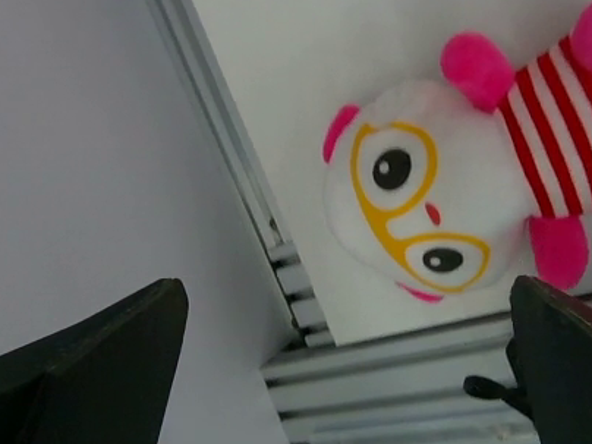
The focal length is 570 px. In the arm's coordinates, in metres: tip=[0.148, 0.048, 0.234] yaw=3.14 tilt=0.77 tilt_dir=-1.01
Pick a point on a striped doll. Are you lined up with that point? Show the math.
Striped doll: at (474, 163)
Going straight down, the gripper lands at: (486, 197)
Offset right in the image ≈ -0.006 m
Offset up in the image ≈ 0.016 m
Image right, in the arm's axes = (cos(yaw), sin(yaw)) = (cos(3.14), sin(3.14)) = (-1.000, 0.002)
Image up, in the arm's axes = (-sin(yaw), cos(yaw)) = (-0.002, -1.000)
Move = offset right * image right + offset up * image up = -0.006 * (-1.000, 0.002) + 0.016 * (-0.002, -1.000) = (0.006, -0.016) m
Target = tip + move = (0.148, 0.048) + (0.006, -0.016) = (0.154, 0.032) m
Distance to move = sqrt(0.006^2 + (-0.016)^2) = 0.017 m
Lined up (within 0.02 m)? 0.017 < 0.02, so yes
